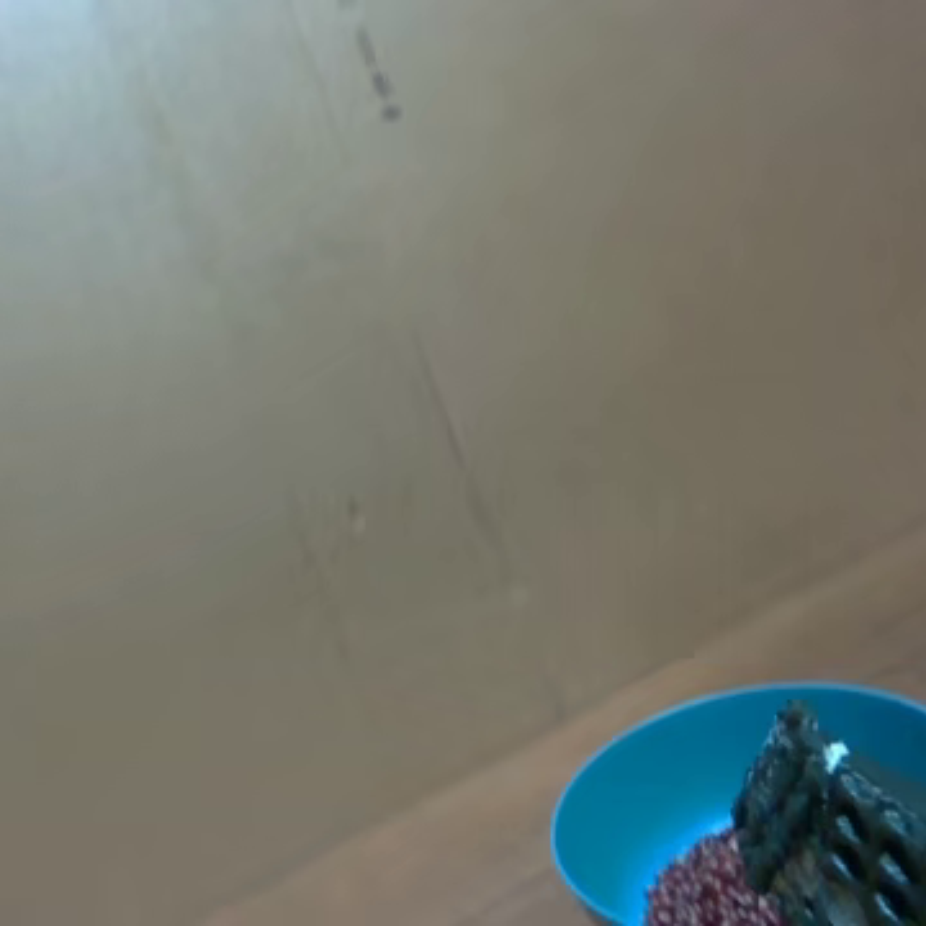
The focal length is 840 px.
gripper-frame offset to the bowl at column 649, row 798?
13.9 centimetres right, 25.6 centimetres down, 22.6 centimetres forward

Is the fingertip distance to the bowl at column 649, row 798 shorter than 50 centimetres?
yes

